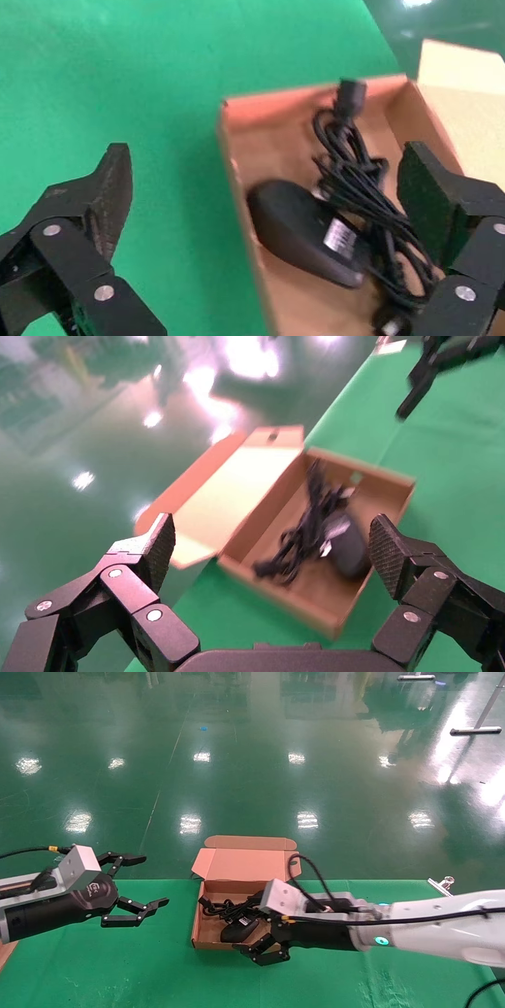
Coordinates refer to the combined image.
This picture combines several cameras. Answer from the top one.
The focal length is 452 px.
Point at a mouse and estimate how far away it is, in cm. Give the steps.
Location: (299, 231)
Edge pixels: (249, 192), (364, 275)
Size in the image = sqrt((364 - 249)^2 + (275 - 192)^2) = 142 px
Actual size: about 10.1 cm
Distance from the camera = focal length * actual size / size in the image = 452 * 10.1 / 142 = 32.1 cm
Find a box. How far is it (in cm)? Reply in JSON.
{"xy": [237, 165], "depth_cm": 37.1}
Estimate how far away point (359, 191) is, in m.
0.326
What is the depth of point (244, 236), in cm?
34.6
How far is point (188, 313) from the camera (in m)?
0.314
